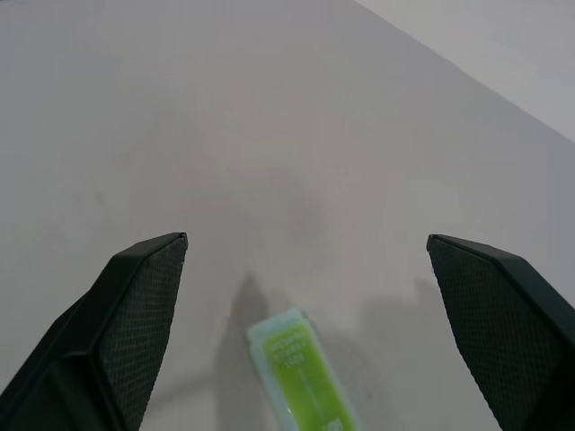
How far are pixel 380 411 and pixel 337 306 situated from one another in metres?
0.039

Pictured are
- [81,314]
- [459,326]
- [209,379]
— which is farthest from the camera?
[209,379]

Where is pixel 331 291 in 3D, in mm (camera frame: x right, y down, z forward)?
(19, 30, 142)

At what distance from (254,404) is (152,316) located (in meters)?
0.062

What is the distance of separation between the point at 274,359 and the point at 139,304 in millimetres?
71

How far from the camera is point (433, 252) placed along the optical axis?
0.099 meters

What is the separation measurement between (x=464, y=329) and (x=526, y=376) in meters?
0.019

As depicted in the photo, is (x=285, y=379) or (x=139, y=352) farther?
(x=285, y=379)

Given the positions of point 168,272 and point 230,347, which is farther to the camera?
point 230,347

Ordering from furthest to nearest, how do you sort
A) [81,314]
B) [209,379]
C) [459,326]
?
[209,379], [459,326], [81,314]

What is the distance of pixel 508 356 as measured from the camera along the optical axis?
0.223 ft

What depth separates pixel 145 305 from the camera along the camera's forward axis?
7.2cm

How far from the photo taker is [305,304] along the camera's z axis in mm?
138

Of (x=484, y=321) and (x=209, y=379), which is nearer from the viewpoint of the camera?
(x=484, y=321)

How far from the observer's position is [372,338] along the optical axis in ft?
0.436

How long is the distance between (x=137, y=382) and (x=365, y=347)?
0.287 ft

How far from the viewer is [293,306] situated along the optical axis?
0.137 m

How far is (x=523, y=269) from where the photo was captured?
6.9 centimetres

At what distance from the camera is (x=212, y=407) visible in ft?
0.376

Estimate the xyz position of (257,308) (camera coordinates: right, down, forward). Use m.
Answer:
(-0.011, 0.035, 0.135)

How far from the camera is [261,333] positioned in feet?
0.428

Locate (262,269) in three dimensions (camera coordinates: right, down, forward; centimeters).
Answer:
(-0.9, 2.1, 14.4)

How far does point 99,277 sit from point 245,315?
7.3 cm
